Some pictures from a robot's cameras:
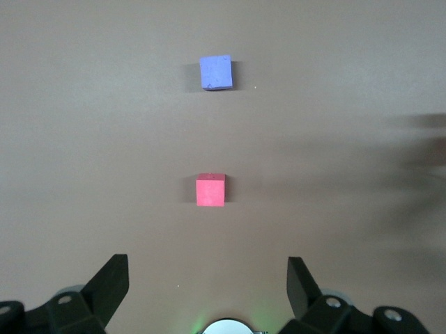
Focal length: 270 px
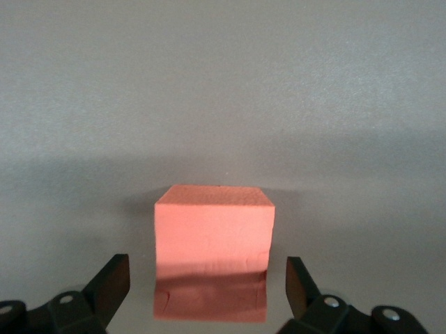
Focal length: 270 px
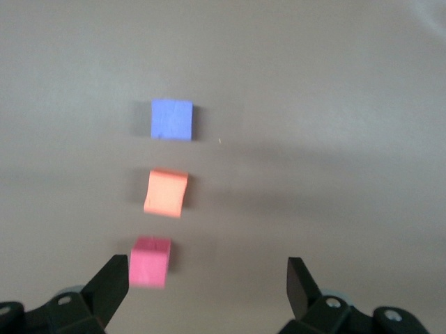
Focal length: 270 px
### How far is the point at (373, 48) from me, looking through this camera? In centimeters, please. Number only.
48.6

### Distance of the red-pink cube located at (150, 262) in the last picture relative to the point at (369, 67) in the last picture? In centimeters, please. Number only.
51.9

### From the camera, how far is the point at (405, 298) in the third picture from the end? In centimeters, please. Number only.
68.9

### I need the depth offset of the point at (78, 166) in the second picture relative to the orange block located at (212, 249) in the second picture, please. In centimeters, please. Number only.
5.1

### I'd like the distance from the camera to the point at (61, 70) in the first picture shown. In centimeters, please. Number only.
59.3

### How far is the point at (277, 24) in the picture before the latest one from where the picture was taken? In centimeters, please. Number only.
17.3

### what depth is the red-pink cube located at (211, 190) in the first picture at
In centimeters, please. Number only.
58.2

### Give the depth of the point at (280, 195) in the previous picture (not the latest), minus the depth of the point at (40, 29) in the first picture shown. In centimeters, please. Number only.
-39.0

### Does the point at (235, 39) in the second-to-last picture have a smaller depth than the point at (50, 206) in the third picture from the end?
yep

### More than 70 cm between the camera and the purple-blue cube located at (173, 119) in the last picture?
nope

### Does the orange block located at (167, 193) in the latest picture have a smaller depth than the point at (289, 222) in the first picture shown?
yep

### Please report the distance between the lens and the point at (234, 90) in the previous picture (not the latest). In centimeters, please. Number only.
17.8

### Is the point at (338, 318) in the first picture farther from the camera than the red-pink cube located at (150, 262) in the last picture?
nope

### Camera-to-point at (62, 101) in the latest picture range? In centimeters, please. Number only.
44.5

